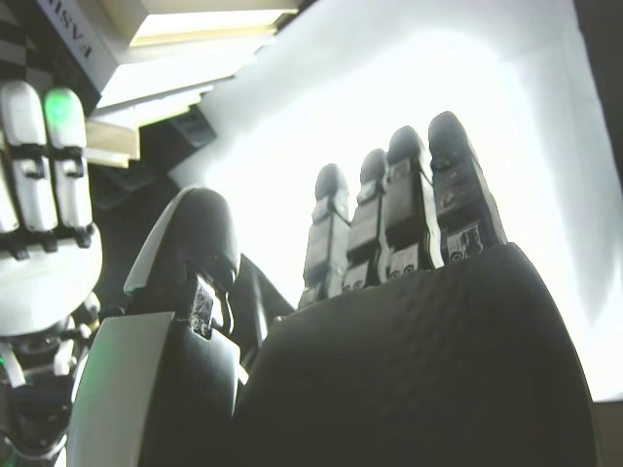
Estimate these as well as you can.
Depth ordering question: the point at 506,106 in front of the point at 589,259 relative to the camera? -> Yep.
Checking: how far is the point at 382,30 from my camera right now? [cm] Reply in plain English. -> Along the camera's viewing axis, the point at 382,30 is 43.8 cm out.
what is distance of the point at 295,211 to the camera
[cm] Reply in plain English. -> Looking through the camera, the point at 295,211 is about 70.8 cm away.
